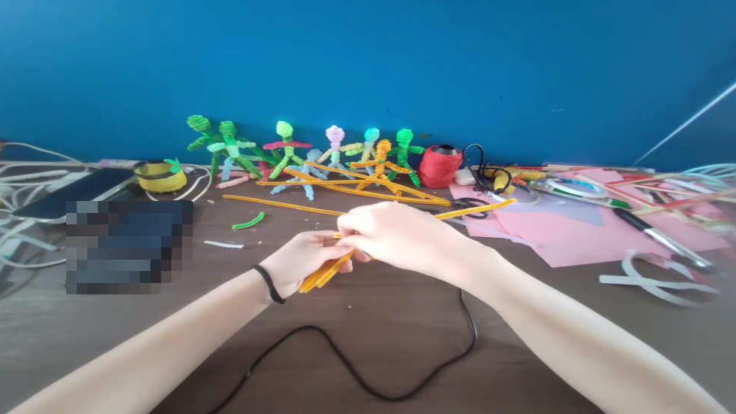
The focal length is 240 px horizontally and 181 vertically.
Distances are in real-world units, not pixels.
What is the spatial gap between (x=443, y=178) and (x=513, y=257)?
0.20 metres

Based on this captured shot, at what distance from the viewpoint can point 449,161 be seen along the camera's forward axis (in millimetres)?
404

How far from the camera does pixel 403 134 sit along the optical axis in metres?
0.41

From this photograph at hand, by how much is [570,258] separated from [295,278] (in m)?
0.36

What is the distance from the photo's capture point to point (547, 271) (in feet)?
1.09

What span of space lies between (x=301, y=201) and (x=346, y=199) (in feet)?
0.25

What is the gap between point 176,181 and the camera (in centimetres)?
37.0

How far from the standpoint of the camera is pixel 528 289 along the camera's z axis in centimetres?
17.6

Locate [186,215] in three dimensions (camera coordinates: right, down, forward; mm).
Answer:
(-268, 17, 344)

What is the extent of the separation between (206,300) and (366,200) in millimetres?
284

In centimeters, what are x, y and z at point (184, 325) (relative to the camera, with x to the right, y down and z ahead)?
(-13.5, 11.5, 17.8)

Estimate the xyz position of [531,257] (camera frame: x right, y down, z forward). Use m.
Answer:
(0.220, 0.089, 0.345)

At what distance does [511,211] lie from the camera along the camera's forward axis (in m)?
0.41

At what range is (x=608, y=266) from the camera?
34.6 cm

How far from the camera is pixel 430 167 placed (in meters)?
0.43

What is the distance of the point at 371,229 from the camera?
183mm
